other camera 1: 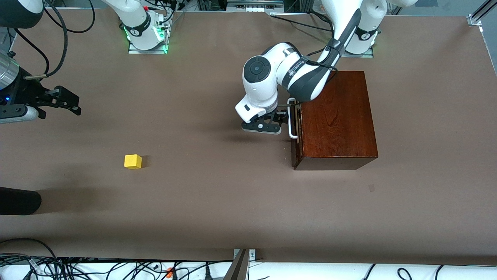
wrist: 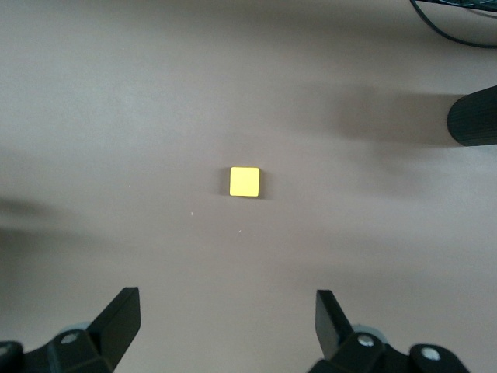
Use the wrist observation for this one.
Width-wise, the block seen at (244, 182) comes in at 5.1cm.
